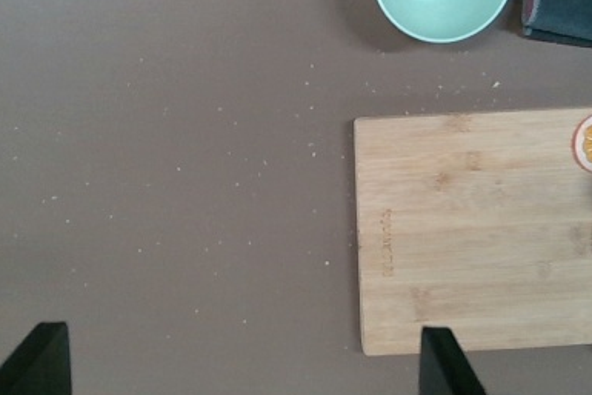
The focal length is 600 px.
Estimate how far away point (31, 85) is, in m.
0.568
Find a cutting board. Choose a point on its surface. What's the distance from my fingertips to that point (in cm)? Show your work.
Where the fingertips would meet: pixel (250, 340), depth: about 16.4 cm
Cutting board: pixel (478, 232), depth: about 57.2 cm
Ahead = object depth - fingertip depth = 57.2 - 16.4 = 40.8 cm
Right of the fingertips: about 19.3 cm
Down from the fingertips: about 4.5 cm
Total distance = sqrt(ahead^2 + right^2 + down^2) = sqrt(40.8^2 + 19.3^2 + 4.5^2) = 45.4 cm
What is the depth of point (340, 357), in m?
0.607
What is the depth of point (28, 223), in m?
0.588
